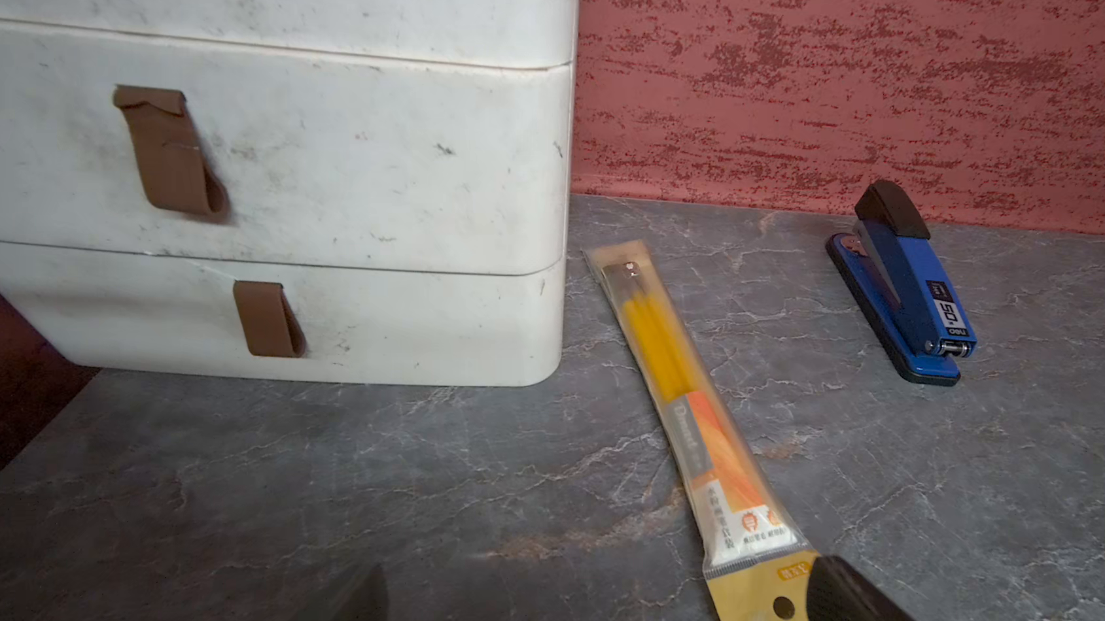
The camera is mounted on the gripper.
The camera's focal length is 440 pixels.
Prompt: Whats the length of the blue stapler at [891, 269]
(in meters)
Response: 0.143 meters

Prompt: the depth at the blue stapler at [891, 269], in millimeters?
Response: 308 millimeters

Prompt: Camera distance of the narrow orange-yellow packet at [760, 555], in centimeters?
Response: 18.6 centimeters

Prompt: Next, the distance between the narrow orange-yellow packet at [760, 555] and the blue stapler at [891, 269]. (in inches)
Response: 8.8 inches

